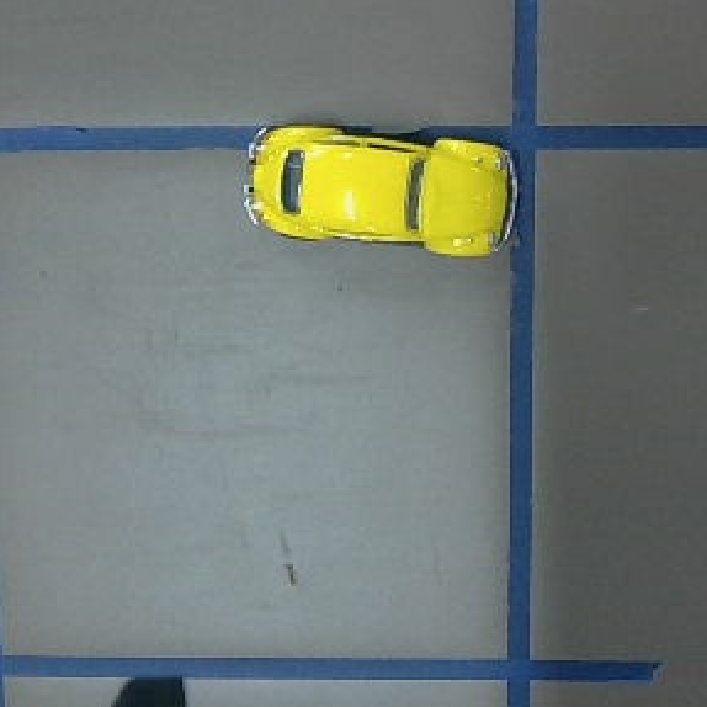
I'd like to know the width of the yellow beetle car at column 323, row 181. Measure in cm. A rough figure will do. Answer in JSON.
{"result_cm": 4}

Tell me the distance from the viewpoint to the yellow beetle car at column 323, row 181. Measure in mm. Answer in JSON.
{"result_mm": 458}

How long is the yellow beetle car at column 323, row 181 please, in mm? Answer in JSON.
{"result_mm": 111}

